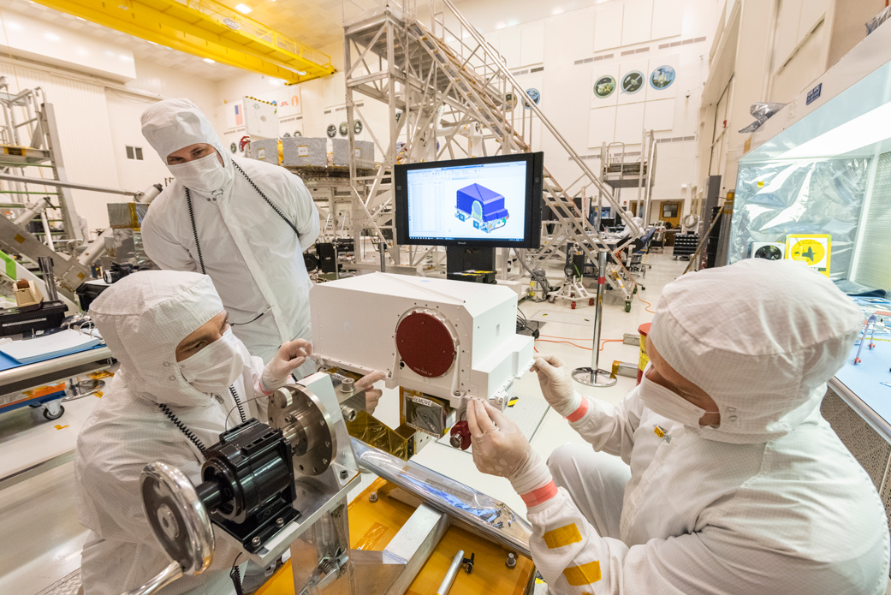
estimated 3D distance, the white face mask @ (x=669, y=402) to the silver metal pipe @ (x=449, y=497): 55 cm.
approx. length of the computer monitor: 55 cm.
